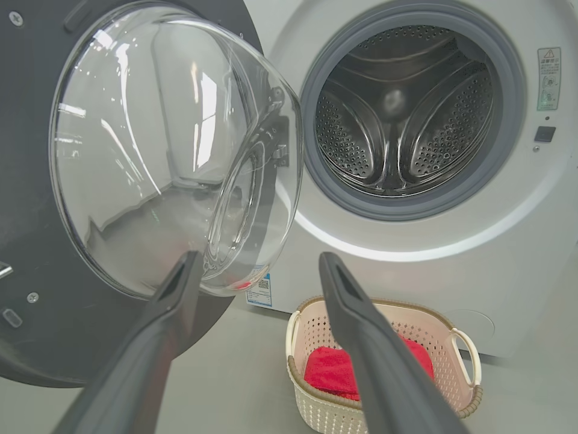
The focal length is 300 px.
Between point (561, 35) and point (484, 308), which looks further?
point (484, 308)

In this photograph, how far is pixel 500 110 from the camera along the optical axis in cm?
40.1

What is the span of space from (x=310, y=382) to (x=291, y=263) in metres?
0.218

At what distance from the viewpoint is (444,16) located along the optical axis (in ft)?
1.241

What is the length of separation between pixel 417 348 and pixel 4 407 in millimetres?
673

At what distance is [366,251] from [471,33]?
1.113ft

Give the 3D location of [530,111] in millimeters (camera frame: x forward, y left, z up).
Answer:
(393, -309, 135)

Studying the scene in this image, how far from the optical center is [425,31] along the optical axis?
417 mm

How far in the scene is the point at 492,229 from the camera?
0.463 meters

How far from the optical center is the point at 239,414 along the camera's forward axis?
467 mm

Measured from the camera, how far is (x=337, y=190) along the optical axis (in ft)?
1.695

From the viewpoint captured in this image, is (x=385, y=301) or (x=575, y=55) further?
(x=385, y=301)

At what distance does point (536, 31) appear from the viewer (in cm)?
35.2

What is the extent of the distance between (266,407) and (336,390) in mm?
128

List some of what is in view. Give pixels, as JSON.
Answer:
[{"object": "steel drum", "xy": [404, 121]}]

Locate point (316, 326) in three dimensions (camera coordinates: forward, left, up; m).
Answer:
(0.530, -0.051, -0.198)

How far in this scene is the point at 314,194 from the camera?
535 mm
